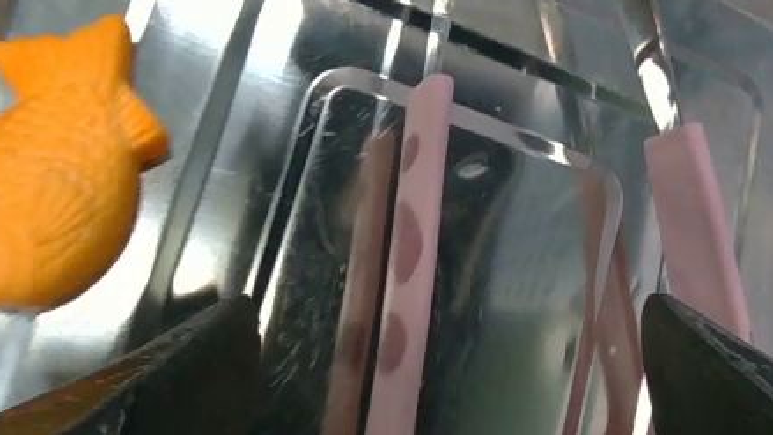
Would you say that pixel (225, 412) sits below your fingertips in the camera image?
Yes.
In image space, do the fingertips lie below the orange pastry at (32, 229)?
Yes.
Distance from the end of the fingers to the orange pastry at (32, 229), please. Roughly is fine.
Estimated at 0.08 m.
